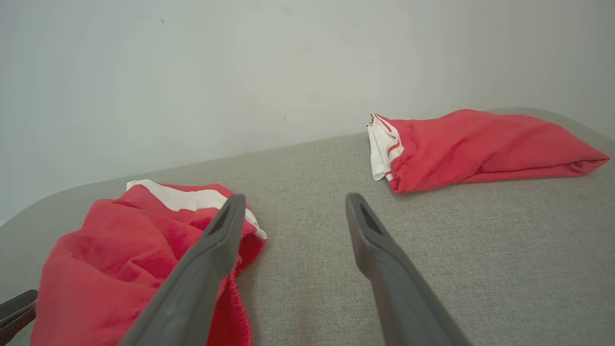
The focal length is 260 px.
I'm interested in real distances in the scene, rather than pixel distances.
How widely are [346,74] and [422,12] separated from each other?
0.532 feet

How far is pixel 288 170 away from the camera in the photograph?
33.9 centimetres

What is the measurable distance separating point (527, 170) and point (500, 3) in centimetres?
35.5

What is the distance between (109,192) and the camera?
16.25 inches

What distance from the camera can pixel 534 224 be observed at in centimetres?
20.0

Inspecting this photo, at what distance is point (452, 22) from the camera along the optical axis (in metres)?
0.437

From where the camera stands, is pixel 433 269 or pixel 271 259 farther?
pixel 271 259

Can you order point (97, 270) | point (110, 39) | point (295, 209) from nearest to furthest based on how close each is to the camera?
point (97, 270)
point (295, 209)
point (110, 39)

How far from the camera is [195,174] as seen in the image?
0.399 metres

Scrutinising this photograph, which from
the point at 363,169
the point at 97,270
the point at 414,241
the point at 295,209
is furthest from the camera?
the point at 363,169

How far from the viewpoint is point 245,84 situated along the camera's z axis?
51.5 cm

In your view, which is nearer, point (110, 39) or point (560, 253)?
point (560, 253)

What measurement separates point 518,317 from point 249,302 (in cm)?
18.0

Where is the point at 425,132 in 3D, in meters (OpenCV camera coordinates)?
(0.135, -0.046, 0.292)

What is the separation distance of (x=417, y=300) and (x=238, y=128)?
554mm

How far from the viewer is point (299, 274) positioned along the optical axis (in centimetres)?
20.5

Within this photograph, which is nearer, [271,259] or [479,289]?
[479,289]

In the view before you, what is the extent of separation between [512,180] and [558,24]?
0.403m

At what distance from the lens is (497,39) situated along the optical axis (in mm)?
446

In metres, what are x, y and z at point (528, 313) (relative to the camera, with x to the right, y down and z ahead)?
(0.136, 0.086, 0.151)

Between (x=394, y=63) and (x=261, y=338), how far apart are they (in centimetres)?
48.7

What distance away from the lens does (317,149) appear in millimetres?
385

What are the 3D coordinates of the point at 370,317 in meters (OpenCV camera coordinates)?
(0.042, 0.097, 0.169)
